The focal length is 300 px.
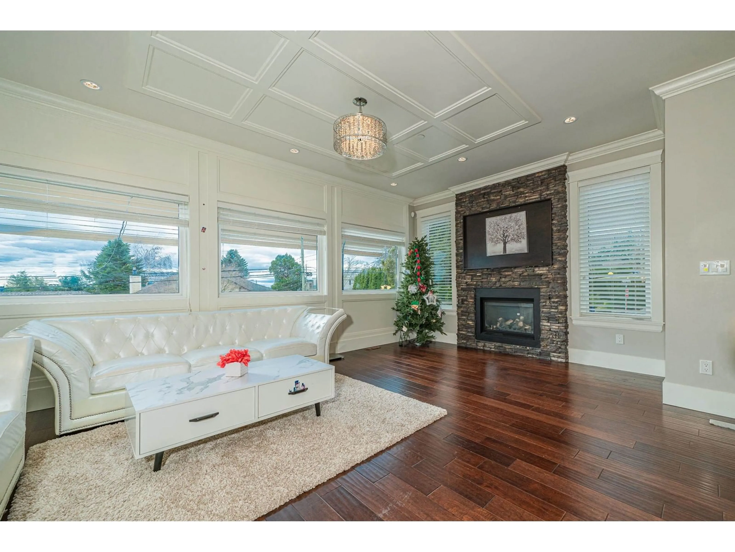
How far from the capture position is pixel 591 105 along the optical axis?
311cm

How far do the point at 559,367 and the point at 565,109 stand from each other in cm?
315

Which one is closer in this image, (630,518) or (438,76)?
(630,518)

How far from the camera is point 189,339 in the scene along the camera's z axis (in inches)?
131

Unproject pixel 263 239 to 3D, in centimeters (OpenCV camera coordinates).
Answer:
(-151, -54, 443)

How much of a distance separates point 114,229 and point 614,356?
20.5 ft

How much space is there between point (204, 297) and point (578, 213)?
5.22 meters

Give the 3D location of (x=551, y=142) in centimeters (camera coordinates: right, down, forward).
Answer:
(239, -173, 395)

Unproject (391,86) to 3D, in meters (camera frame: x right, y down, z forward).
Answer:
(0.22, -1.73, 2.79)

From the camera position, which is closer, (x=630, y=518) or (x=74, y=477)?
(x=630, y=518)

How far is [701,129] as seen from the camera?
267 cm

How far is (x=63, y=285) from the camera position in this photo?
121 inches

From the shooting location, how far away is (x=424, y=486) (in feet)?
5.48

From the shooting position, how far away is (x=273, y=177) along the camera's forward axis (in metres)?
4.44

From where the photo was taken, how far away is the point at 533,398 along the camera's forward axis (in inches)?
118

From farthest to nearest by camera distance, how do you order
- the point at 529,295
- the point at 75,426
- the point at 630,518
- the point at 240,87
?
the point at 529,295 > the point at 240,87 > the point at 75,426 > the point at 630,518

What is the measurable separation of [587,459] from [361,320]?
151 inches

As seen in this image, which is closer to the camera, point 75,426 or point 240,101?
point 75,426

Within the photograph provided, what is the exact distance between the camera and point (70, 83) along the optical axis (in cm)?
271

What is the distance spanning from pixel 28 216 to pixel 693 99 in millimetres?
6231

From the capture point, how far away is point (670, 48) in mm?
2328

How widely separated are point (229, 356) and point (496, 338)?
14.2 ft

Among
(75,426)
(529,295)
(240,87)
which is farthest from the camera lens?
(529,295)
